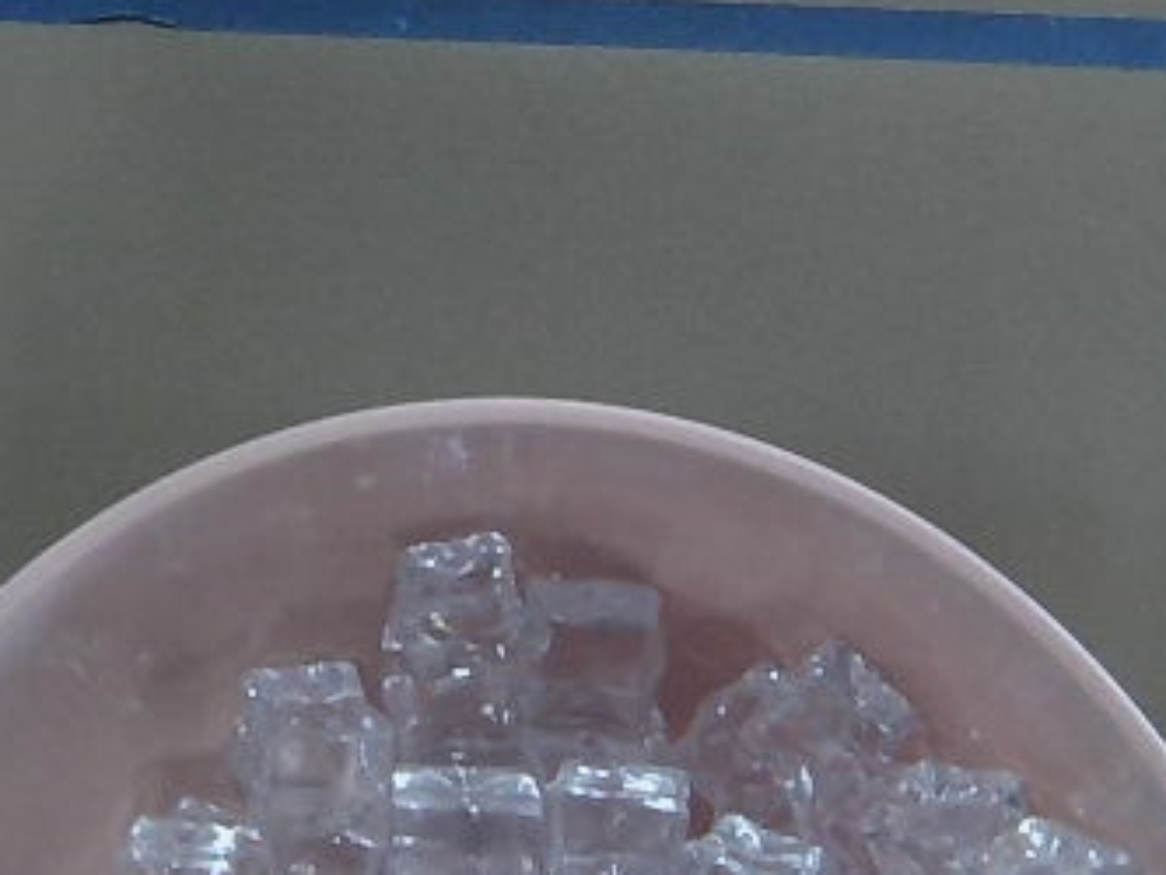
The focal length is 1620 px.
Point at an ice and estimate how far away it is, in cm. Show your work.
Position in the image: (470, 824)
Endpoints: (393, 845), (540, 845)
Apparent span = 540 - 393 = 147 px
Physical span ≈ 2.3 cm
Depth = focal length · physical span / apparent span = 1620 · 2.3 / 147 = 25.3 cm
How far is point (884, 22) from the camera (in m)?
0.32
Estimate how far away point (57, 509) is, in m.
0.32
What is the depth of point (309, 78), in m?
0.33
